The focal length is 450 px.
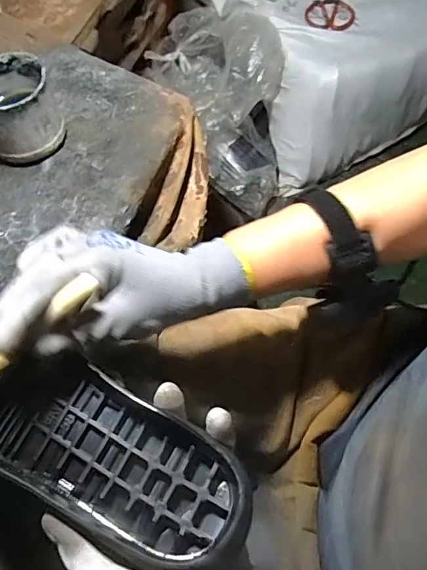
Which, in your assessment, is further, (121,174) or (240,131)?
(240,131)

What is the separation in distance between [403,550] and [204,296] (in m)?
0.204

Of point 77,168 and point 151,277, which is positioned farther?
point 77,168

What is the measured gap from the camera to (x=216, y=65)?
109.6 centimetres

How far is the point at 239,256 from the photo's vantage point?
32.8cm

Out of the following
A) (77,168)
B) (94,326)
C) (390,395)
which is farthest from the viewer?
(77,168)

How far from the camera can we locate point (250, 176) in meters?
1.041

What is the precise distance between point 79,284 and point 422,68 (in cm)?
109.6

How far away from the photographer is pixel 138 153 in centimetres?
52.3

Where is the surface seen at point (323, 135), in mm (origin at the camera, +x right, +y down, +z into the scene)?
(251, -347, 1031)

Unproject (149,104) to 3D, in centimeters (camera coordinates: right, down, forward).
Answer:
(-8.2, -23.2, 55.6)

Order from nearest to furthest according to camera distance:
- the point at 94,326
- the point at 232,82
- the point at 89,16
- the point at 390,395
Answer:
the point at 94,326
the point at 390,395
the point at 89,16
the point at 232,82

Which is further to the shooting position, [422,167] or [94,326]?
[422,167]

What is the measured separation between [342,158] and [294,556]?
0.909 metres

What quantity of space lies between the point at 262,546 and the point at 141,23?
0.972 m

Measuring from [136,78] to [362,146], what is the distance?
0.708 meters

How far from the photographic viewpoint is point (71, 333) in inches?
11.28

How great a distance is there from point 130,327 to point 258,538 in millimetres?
301

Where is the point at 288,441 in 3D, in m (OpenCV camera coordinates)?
(0.068, 0.143, 0.444)

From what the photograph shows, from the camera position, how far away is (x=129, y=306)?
0.290 m

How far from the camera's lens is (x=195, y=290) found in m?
0.314

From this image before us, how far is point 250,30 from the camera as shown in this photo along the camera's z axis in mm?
980

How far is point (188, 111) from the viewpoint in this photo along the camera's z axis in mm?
563
